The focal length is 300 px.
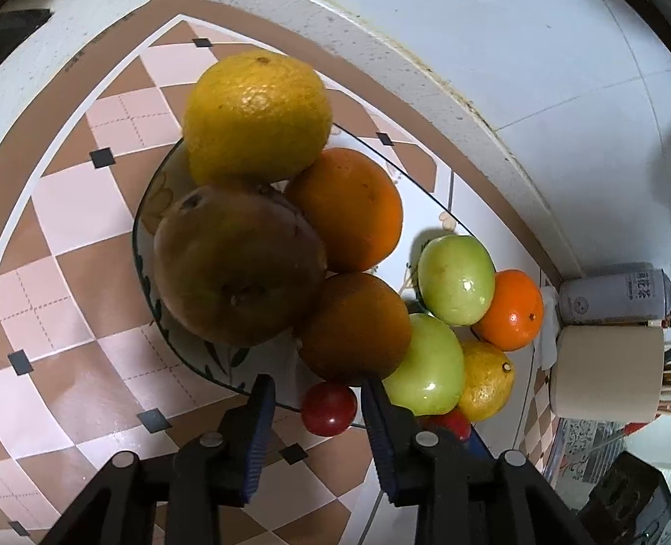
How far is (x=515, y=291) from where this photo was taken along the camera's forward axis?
18.7 centimetres

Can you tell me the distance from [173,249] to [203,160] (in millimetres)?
43

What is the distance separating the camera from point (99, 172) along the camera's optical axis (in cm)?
12.0

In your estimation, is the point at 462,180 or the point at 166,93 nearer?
the point at 166,93

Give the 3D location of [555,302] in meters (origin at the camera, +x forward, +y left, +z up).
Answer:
(0.382, -0.349, -0.037)

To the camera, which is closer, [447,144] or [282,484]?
[282,484]

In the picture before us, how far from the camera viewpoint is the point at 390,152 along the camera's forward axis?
9.05 inches

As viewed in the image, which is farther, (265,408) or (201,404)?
(201,404)

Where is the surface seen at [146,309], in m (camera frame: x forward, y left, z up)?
(0.127, 0.093, -0.016)

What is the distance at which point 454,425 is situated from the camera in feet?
0.51

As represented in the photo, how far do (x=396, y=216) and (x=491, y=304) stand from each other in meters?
0.10

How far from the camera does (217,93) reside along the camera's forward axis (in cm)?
8.9

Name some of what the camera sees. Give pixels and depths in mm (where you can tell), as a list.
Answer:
- can [618,295]
- small red fruit [329,408]: 116 mm
- dark brown apple [238,265]: 86 mm
- checkered mat [83,275]: 111 mm
- glass plate [145,246]
- paper roll [606,371]

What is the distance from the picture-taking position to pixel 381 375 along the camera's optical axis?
0.13 meters

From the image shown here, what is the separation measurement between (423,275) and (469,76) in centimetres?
19.6

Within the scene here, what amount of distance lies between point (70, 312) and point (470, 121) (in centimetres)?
34.1

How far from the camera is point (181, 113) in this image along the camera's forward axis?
148mm

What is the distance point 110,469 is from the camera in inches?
1.92
